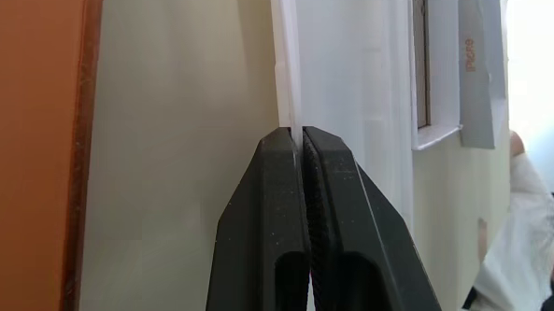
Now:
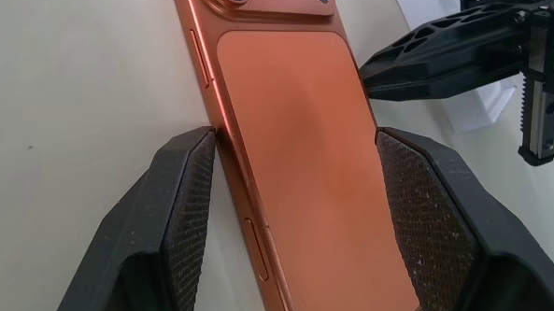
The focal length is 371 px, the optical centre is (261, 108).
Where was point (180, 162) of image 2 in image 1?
on the gripper
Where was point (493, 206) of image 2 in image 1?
on the gripper
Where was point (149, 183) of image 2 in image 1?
on the gripper
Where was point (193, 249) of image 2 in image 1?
on the gripper
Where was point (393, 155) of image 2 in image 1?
on the gripper
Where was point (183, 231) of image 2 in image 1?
on the gripper
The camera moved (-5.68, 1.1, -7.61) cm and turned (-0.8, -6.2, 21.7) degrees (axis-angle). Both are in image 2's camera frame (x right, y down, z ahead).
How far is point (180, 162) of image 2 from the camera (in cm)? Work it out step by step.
Same point in image 1: it moves with the camera, so can't triangulate
Estimated depth ≈ 8.3 cm
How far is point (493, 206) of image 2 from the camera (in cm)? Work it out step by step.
Same point in image 1: it moves with the camera, so can't triangulate
Estimated depth ≈ 6.3 cm
